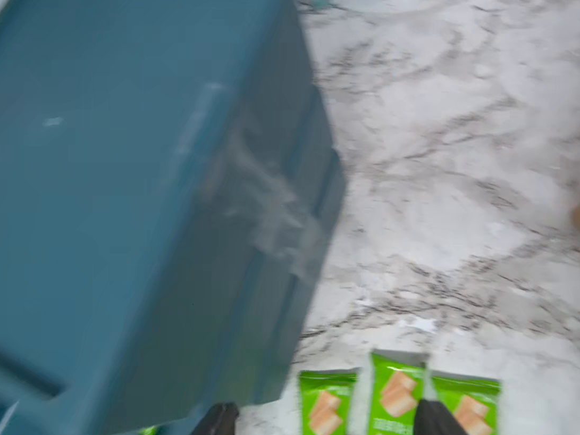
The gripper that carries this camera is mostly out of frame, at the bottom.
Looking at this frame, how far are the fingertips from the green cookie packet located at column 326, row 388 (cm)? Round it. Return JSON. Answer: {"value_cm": 22}
